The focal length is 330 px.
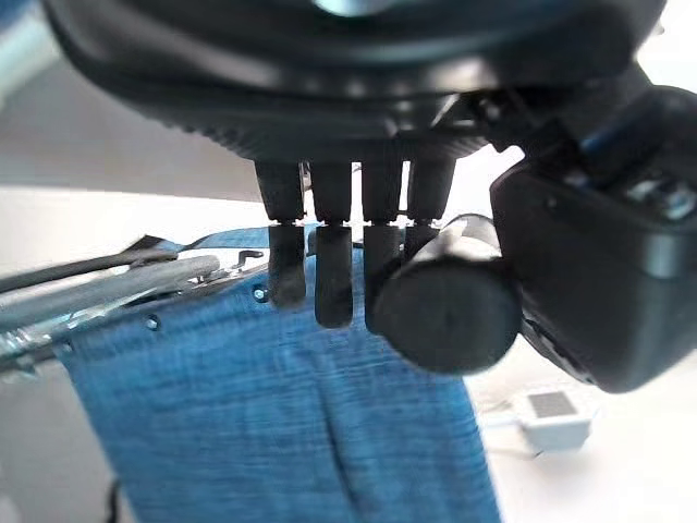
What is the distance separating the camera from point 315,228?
135mm

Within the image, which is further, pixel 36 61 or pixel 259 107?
pixel 36 61

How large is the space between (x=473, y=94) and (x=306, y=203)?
0.082 meters

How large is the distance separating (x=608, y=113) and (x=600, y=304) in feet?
0.106

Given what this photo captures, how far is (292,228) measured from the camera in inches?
4.65

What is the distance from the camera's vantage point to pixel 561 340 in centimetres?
7.7

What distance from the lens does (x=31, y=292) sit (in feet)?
0.573

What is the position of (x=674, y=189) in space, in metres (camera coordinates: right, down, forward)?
(0.047, -0.013, 0.049)

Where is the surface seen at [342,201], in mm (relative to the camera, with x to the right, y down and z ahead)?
(-8, -26, 115)

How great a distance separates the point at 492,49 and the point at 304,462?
0.223 m

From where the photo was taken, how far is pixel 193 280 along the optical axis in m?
0.200

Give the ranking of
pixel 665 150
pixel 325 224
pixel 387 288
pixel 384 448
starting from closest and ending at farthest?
pixel 665 150 < pixel 387 288 < pixel 325 224 < pixel 384 448

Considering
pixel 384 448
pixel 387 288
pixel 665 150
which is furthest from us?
pixel 384 448

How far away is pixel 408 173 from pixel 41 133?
0.744 feet

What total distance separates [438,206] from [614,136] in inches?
2.60

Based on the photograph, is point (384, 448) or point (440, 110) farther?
point (384, 448)

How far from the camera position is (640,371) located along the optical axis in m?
0.061

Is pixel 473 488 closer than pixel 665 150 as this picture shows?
No

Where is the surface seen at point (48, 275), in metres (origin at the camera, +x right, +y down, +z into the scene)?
(-0.179, 0.001, 0.185)

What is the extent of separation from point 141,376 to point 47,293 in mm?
69

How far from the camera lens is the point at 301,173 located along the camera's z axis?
4.35 inches

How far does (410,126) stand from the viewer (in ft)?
0.215

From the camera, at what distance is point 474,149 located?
8.7 centimetres
